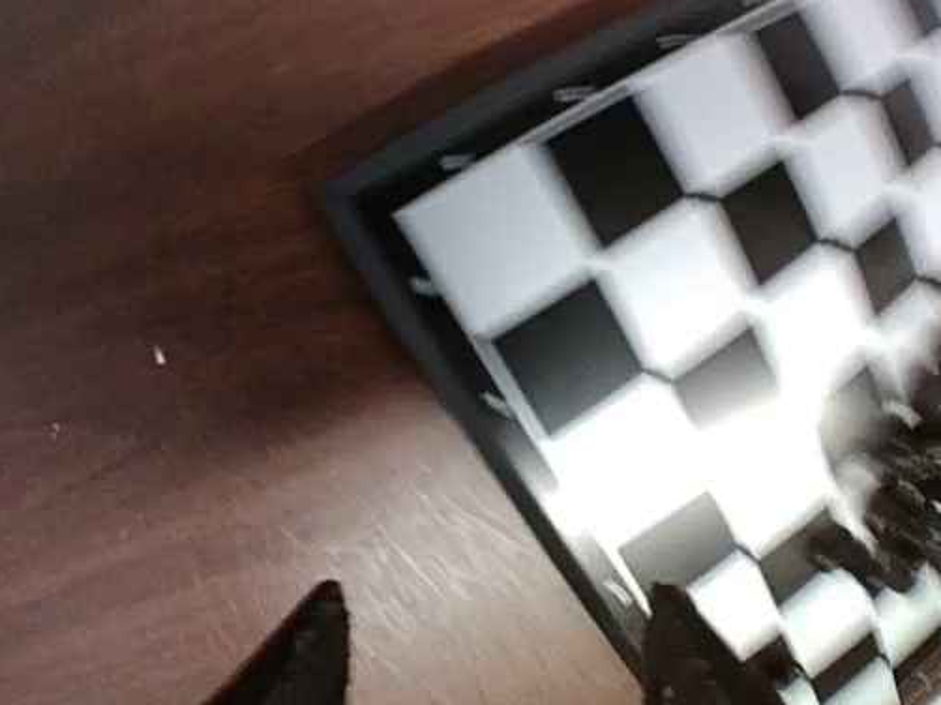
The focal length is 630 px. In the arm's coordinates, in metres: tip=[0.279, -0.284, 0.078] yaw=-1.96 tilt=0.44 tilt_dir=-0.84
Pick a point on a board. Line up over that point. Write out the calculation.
Board: at (666, 261)
Going straight down, the gripper lands at: (448, 484)
Gap right in the picture ≈ 0.050 m
Gap up in the picture ≈ 0.058 m
Picture right, in the arm's axes = (cos(yaw), sin(yaw)) = (cos(-1.96), sin(-1.96)) = (-0.379, -0.925)
Picture up, in the arm's axes = (-sin(yaw), cos(yaw)) = (0.925, -0.379)
Move = gap right × picture right + gap up × picture up = 0.050 × (-0.379, -0.925) + 0.058 × (0.925, -0.379) = (0.035, -0.068) m
New position = tip + move = (0.279, -0.284) + (0.035, -0.068) = (0.314, -0.352) m
Length of the move = √(0.035² + (-0.068)²) = 0.076 m
Lined up before moving (within 0.02 m)? 0.076 ≥ 0.02, so no
